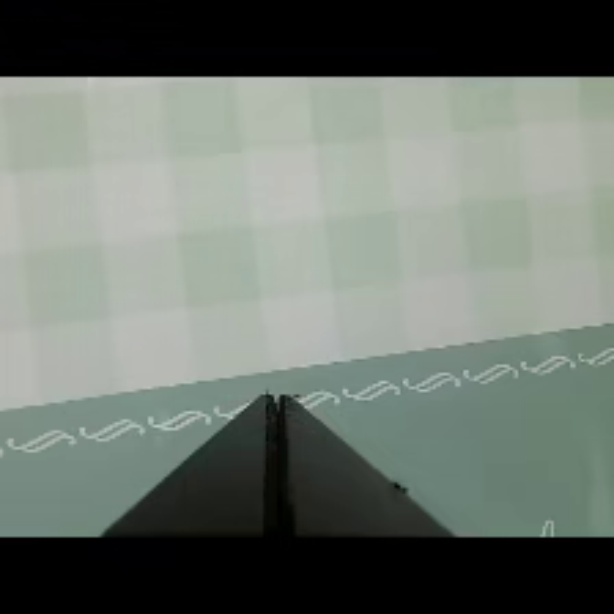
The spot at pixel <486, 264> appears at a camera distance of 36 cm.
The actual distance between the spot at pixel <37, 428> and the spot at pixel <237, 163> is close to 17 cm.
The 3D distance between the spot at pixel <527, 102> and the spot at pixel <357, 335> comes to 16 cm.
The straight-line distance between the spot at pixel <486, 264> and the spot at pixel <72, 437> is 24 cm.
